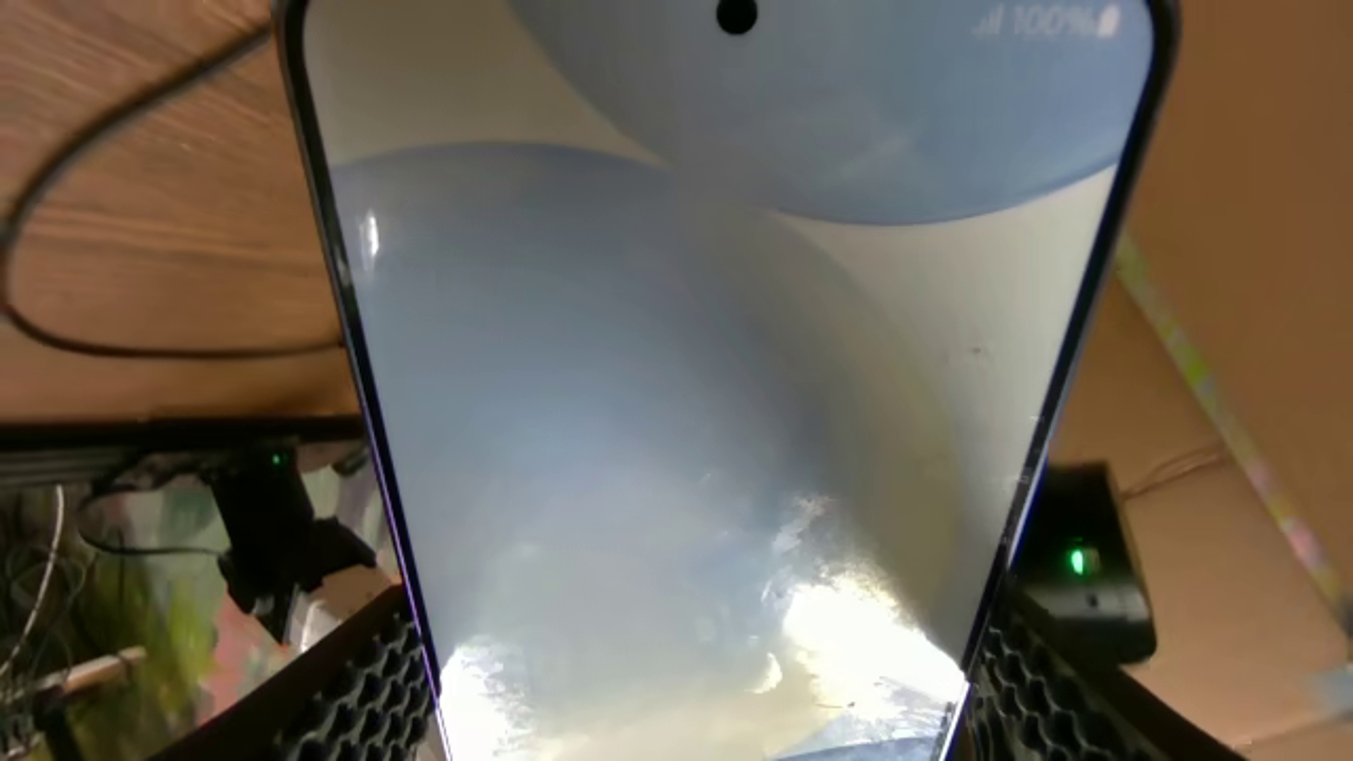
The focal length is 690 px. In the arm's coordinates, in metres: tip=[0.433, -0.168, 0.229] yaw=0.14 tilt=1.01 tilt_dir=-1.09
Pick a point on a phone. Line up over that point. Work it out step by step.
Phone: pixel (721, 223)
Spot straight below the gripper: (671, 624)
Offset right in the image ~ 0.024 m
Offset up in the image ~ 0.039 m
Image right, in the arm's axes = (cos(yaw), sin(yaw)) = (cos(0.14), sin(0.14)) = (0.990, 0.140)
Image up, in the arm's axes = (-sin(yaw), cos(yaw)) = (-0.140, 0.990)
Move = offset right * image right + offset up * image up = 0.024 * (0.990, 0.140) + 0.039 * (-0.140, 0.990) = (0.018, 0.042) m
New position = tip + move = (0.433, -0.168) + (0.018, 0.042) = (0.451, -0.126) m
Length of the move = sqrt(0.018**2 + 0.042**2) = 0.046 m
Already lined up (within 0.02 m)? 0.046 >= 0.02, so no
